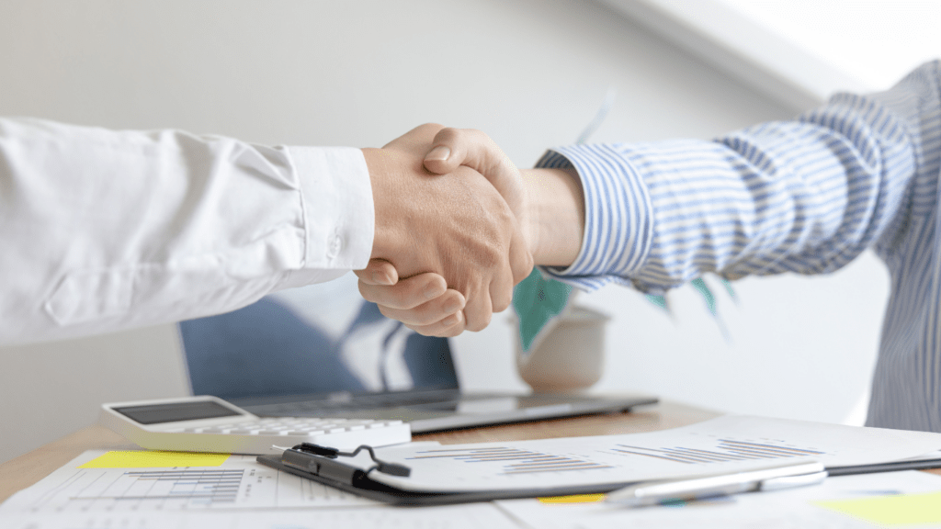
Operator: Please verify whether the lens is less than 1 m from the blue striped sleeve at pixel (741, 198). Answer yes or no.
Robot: Yes
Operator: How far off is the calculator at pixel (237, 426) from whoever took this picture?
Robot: 49.1 cm
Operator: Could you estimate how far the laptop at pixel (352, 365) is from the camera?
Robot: 76.8 cm
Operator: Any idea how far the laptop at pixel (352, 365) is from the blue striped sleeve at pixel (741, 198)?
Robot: 38.2 cm
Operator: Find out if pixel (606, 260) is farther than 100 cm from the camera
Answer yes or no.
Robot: No
